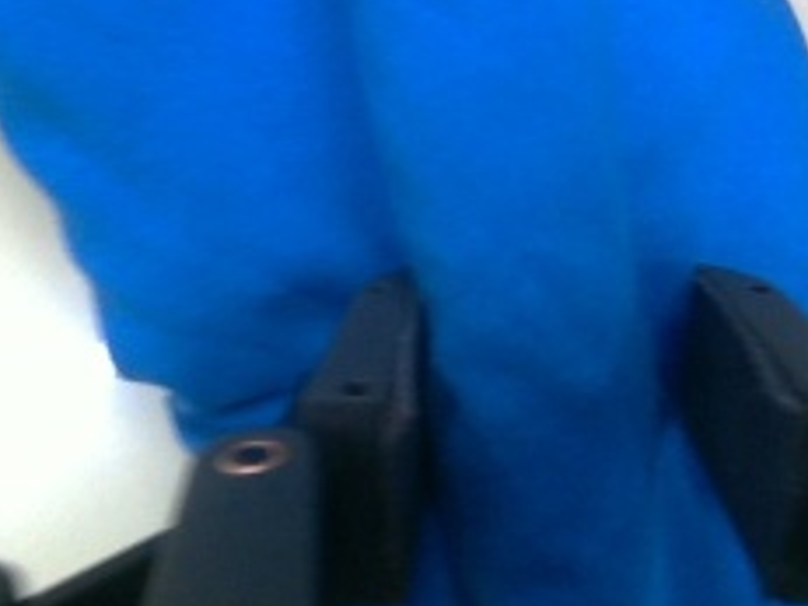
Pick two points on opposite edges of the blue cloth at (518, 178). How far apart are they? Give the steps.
Real span ≈ 9.2 cm
Opposite edges: (169, 388), (790, 15)
Apparent span = √((790 − 169)² + (388 − 15)²) = 724 px
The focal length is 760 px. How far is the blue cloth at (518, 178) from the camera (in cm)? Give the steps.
Distance from the camera = focal length × real span / apparent span = 760 × 9.2 / 724 = 9.7 cm
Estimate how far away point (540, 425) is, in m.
0.08
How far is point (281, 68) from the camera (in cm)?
8.8
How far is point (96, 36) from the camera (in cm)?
8.7
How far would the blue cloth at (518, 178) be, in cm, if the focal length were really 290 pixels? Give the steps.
Distance from the camera = focal length × real span / apparent span = 290 × 9.2 / 724 = 3.7 cm
